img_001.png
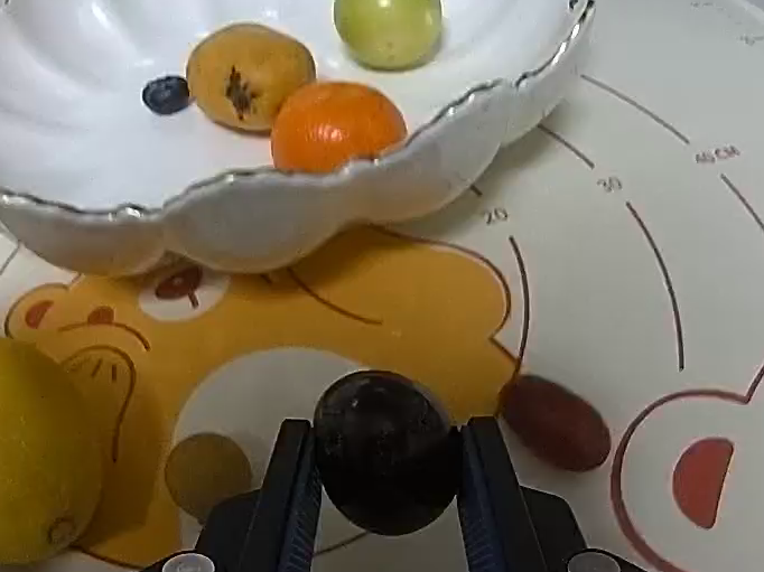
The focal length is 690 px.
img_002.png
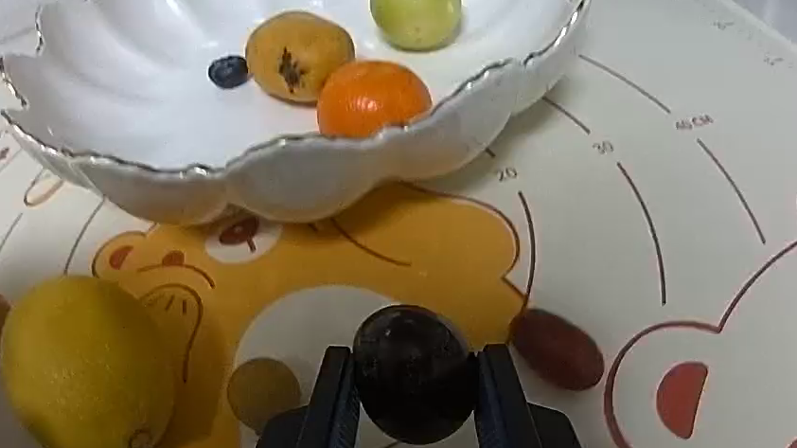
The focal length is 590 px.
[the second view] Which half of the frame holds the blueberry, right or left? left
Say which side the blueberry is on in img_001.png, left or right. left
